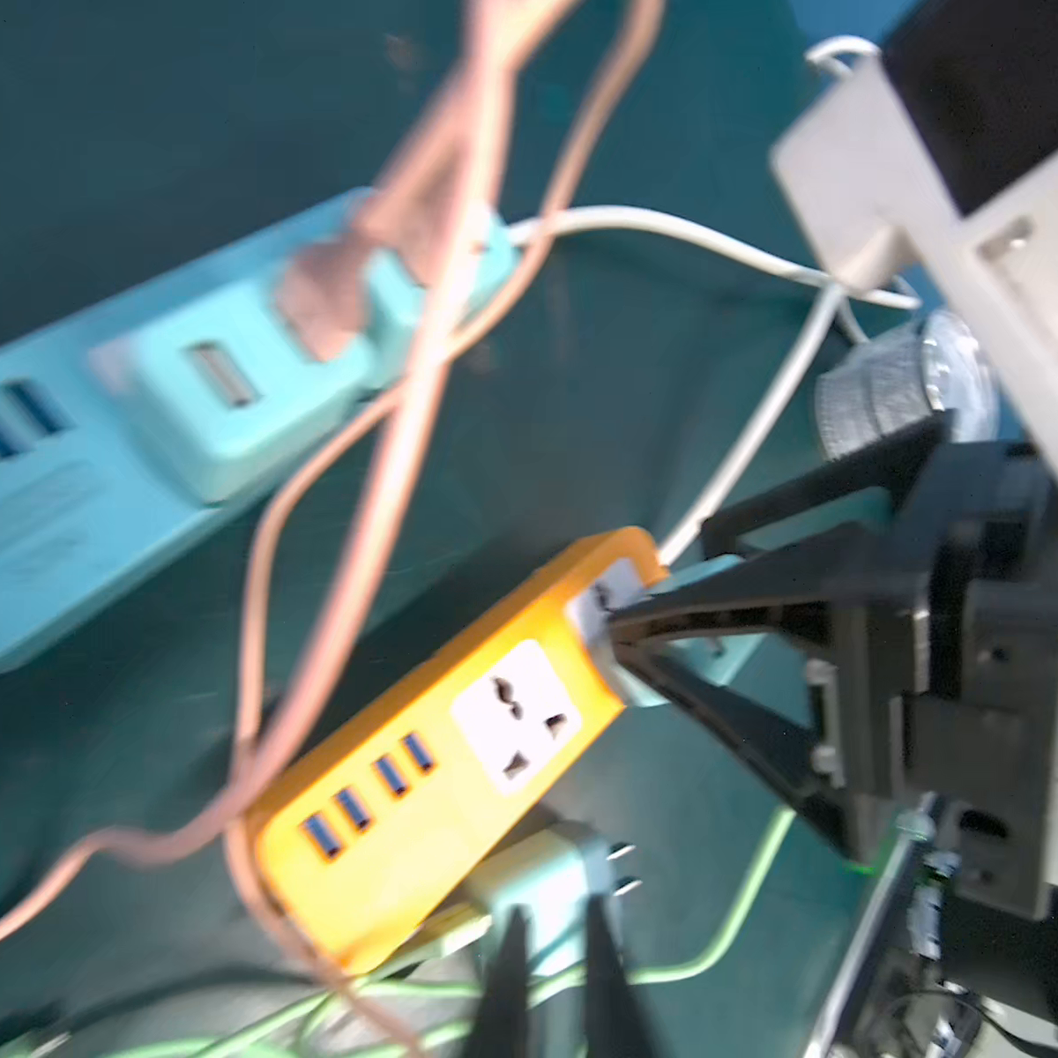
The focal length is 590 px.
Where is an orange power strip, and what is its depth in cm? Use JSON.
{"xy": [387, 813], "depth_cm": 16.0}
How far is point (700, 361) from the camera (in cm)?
28.5
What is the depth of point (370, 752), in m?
0.159
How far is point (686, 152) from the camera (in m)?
0.293
